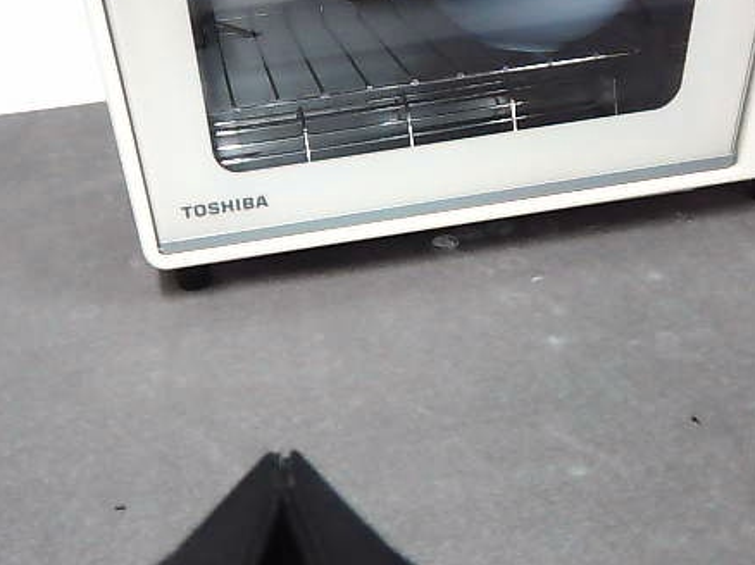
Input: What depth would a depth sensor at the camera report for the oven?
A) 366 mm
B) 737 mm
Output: A
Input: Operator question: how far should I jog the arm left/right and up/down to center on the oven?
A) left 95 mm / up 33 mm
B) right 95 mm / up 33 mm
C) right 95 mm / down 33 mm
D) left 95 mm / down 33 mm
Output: B
